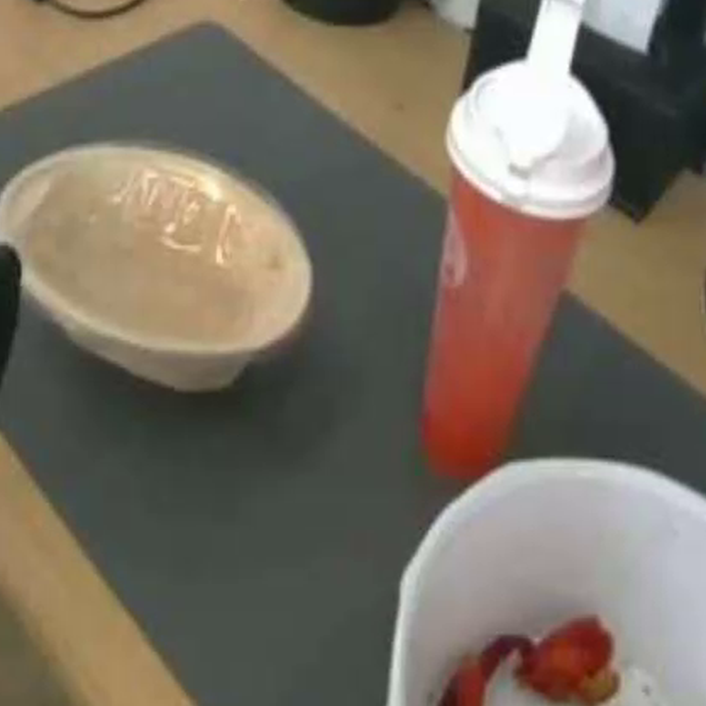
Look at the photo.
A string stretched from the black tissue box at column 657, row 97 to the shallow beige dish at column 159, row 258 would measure 432 millimeters.
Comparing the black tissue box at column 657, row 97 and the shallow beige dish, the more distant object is the black tissue box.
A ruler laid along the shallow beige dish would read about 212 millimeters.
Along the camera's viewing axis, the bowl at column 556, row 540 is 430 millimeters out.
